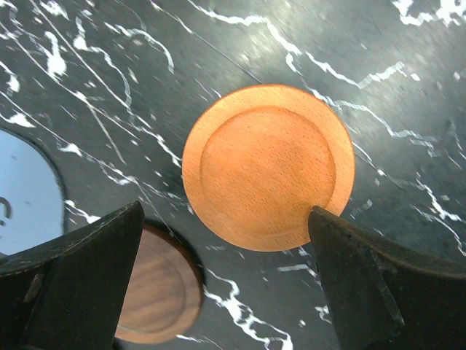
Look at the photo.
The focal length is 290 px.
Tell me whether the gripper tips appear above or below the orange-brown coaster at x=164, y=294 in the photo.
In the photo, the gripper tips are above the orange-brown coaster at x=164, y=294.
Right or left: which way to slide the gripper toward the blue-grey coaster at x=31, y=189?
That's left.
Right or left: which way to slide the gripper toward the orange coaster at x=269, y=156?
That's right.
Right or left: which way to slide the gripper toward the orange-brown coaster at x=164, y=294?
That's left.
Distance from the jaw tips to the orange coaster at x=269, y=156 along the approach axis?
2.0 centimeters.
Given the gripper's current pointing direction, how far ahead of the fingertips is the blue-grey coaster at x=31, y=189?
2.4 centimeters forward.
